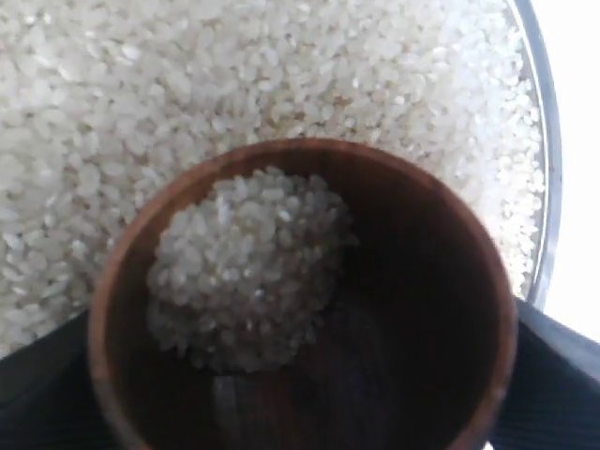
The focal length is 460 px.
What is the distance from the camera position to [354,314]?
0.423 feet

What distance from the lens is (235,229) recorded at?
4.07 inches

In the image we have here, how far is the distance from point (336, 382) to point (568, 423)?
0.06m

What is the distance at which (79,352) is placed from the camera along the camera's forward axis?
83mm

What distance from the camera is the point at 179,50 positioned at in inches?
4.87

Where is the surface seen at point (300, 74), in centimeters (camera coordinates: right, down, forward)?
(0.0, -3.8, 13.4)

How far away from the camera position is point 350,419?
118 millimetres

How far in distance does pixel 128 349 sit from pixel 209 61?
0.08 meters

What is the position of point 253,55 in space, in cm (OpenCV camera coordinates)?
(-1.3, -4.2, 13.0)

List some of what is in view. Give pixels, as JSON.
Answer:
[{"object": "wooden cup", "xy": [422, 282]}]

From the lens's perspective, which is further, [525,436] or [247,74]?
[247,74]

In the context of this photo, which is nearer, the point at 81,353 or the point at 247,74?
the point at 81,353

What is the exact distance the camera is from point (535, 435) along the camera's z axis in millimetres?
85

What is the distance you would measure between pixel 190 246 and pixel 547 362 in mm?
72

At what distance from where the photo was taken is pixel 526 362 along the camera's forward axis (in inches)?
3.38

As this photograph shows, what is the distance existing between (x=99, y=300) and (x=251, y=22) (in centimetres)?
8.5

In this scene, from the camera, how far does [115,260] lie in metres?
0.09
